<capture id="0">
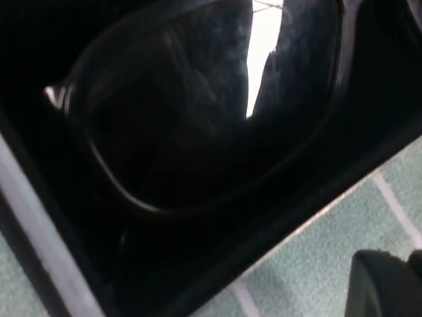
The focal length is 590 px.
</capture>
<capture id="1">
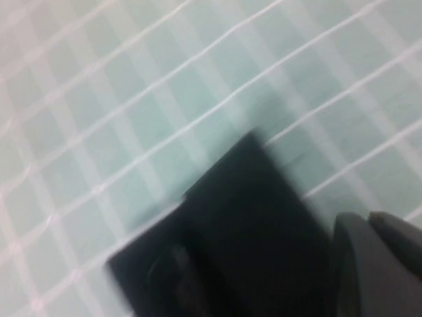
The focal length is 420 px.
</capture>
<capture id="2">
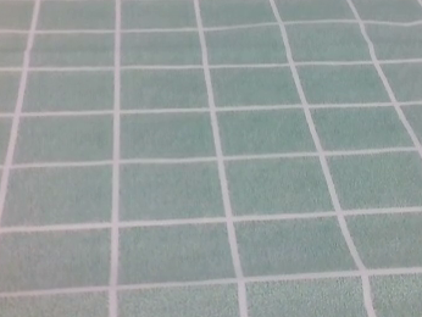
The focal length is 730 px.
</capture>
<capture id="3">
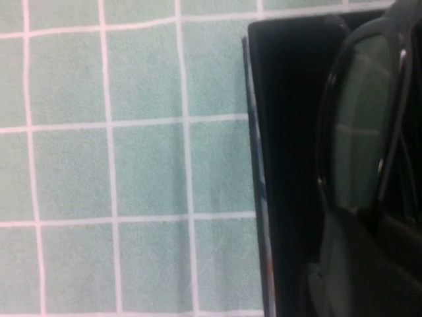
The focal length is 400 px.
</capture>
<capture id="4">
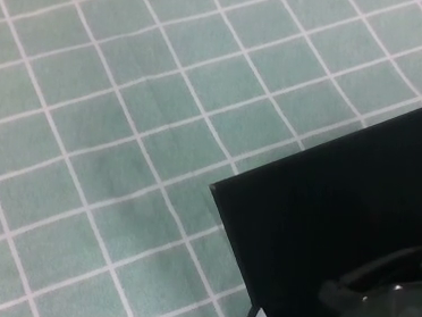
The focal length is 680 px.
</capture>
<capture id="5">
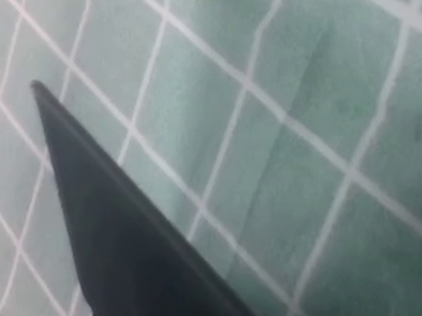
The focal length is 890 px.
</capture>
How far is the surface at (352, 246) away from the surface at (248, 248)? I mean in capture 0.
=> About 0.064 meters apart.
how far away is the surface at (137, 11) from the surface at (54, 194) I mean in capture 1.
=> I get 0.171 meters.
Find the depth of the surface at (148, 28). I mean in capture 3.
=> It's roughly 0.232 meters from the lens.
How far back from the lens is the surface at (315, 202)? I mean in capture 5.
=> Maybe 0.229 meters.
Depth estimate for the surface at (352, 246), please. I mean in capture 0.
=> 0.154 meters from the camera.
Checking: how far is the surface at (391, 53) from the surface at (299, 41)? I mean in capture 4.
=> Just about 0.067 meters.
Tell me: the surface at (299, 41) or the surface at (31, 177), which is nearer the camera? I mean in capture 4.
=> The surface at (31, 177), by the look of it.
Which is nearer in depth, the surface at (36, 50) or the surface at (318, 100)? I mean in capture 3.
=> That would be the surface at (318, 100).
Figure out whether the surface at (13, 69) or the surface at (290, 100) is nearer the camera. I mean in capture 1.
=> Going with the surface at (290, 100).
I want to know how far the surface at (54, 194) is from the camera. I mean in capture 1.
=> Approximately 0.337 meters.
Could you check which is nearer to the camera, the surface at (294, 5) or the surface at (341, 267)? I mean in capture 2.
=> I'd say the surface at (341, 267).
